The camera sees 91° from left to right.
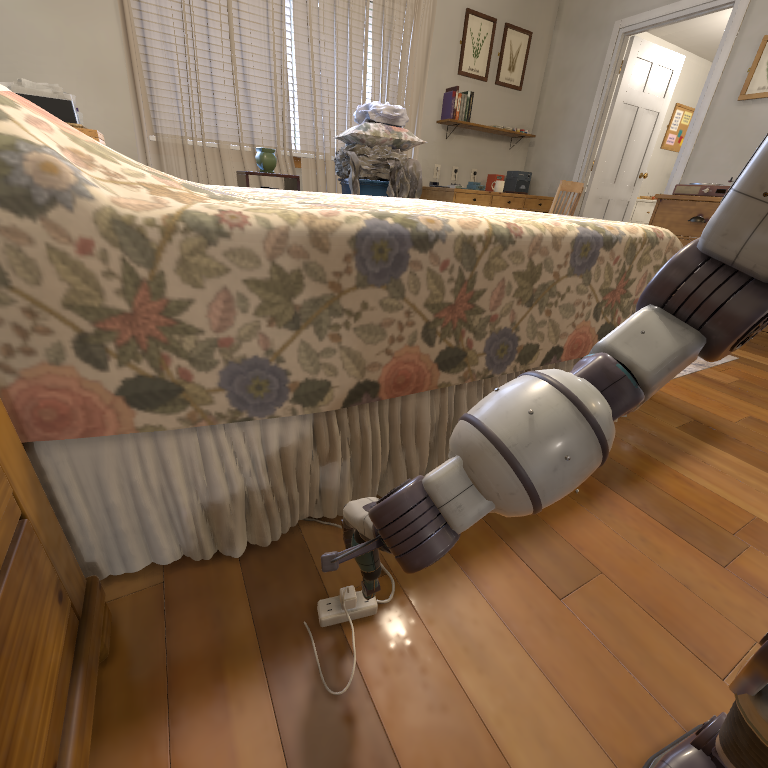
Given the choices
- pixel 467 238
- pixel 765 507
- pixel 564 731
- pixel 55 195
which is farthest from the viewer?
pixel 765 507

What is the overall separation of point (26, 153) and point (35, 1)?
2838mm

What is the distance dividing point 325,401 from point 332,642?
0.44 m

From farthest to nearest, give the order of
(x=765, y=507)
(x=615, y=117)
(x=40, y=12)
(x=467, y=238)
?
1. (x=615, y=117)
2. (x=40, y=12)
3. (x=765, y=507)
4. (x=467, y=238)

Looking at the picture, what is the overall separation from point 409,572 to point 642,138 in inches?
192.13

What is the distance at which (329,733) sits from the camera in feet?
1.82

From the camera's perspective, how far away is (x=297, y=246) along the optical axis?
0.63 m

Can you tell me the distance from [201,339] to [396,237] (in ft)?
1.31

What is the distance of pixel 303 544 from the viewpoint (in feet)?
2.76

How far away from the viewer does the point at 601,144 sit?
347.7cm

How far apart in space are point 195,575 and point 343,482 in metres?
0.35

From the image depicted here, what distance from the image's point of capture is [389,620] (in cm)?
70.7

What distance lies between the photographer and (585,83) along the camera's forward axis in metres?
3.41

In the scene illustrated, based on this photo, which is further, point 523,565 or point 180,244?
point 523,565

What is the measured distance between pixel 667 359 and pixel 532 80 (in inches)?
181.13

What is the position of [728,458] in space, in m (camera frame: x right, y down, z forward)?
(1.160, 0.251, 1.256)

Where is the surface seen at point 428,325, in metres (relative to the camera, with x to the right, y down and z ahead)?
(0.100, -0.131, 0.835)

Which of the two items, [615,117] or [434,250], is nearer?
[434,250]

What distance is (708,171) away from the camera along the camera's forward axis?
276.6 centimetres

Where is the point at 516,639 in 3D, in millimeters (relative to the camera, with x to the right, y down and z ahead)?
(247, 475, 694)

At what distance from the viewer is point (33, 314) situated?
50.3 centimetres

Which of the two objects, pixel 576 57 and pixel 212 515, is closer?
pixel 212 515

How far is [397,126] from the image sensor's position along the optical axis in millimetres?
2865
